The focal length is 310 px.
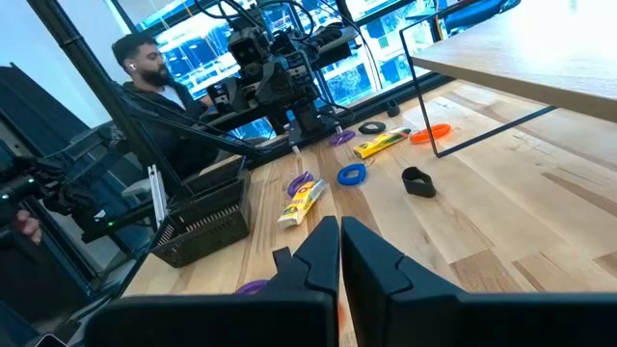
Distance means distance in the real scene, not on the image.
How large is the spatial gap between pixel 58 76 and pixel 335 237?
11.852 ft

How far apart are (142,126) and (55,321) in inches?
107.08

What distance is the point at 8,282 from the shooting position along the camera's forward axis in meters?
2.304

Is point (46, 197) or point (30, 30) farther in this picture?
point (30, 30)

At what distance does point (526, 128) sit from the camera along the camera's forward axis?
0.411m

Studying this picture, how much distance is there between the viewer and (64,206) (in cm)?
74.3

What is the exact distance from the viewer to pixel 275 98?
19.60 inches

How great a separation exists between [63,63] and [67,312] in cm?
217.9

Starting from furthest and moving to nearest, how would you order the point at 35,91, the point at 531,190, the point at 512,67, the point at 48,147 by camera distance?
1. the point at 35,91
2. the point at 48,147
3. the point at 531,190
4. the point at 512,67

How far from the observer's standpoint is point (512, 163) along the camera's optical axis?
36.2 centimetres

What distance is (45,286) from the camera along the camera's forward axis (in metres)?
2.374

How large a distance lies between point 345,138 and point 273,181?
175 millimetres

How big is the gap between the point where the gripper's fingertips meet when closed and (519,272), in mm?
212

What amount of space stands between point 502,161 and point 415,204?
0.385 ft

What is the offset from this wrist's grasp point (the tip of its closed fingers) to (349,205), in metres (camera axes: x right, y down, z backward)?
(0.037, 0.025, -0.323)

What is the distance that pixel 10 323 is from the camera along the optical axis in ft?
5.740

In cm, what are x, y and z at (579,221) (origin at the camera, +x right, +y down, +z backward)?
(22.5, 4.0, -26.1)

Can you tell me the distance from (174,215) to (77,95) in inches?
123.20

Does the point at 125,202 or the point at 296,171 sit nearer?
the point at 296,171

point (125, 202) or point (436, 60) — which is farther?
point (125, 202)

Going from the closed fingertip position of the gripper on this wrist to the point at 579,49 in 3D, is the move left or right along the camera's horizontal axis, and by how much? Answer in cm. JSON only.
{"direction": "right", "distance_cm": 15.8}

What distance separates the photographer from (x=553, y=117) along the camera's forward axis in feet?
1.331

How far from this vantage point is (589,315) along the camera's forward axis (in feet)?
0.117

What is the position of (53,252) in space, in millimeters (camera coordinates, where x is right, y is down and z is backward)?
(-1981, 591, -2337)

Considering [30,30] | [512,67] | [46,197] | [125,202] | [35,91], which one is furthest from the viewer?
[30,30]

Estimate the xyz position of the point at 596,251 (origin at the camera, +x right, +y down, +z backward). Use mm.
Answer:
(213, 58, -234)

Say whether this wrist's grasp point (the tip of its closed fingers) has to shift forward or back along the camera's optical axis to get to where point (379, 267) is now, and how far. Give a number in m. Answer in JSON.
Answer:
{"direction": "back", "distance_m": 0.041}
